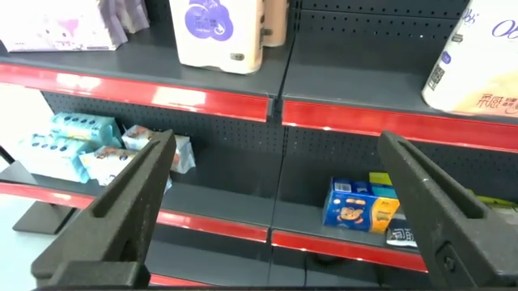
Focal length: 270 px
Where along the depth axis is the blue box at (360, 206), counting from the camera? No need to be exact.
~62 cm
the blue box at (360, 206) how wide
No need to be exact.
~16 cm
